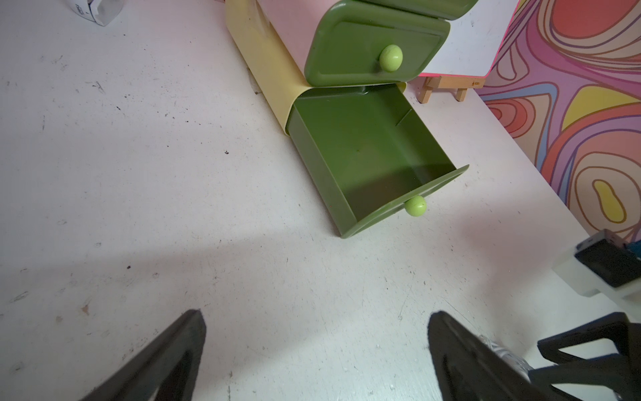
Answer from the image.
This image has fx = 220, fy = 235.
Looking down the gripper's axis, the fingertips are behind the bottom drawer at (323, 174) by 15 cm.
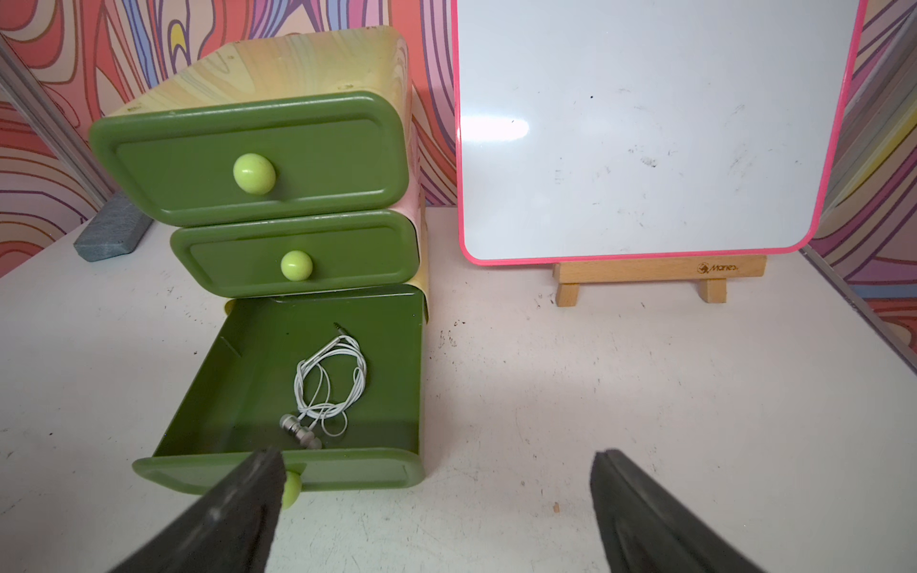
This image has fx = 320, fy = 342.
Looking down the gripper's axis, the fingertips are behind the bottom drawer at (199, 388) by 15 cm.
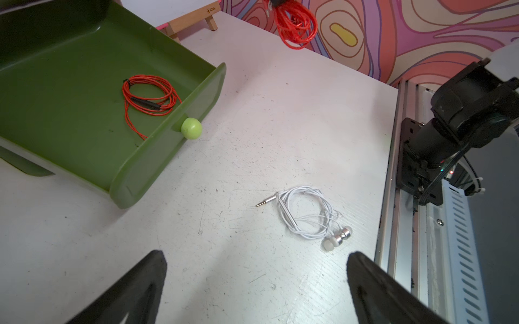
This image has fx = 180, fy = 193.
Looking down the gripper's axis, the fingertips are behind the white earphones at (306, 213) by 13 cm.
